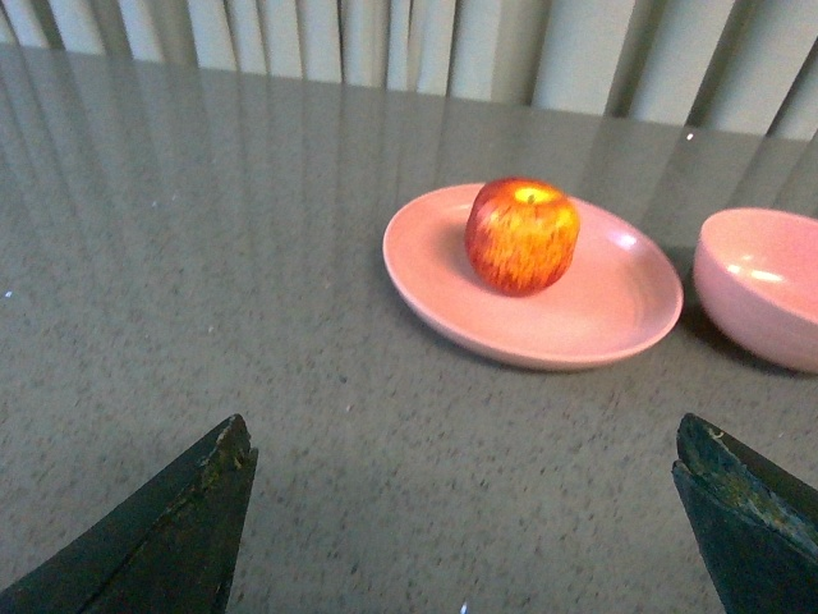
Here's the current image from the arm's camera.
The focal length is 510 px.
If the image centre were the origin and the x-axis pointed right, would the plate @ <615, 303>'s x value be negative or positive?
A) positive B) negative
A)
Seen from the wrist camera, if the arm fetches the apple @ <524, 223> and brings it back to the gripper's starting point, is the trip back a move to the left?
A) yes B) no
A)
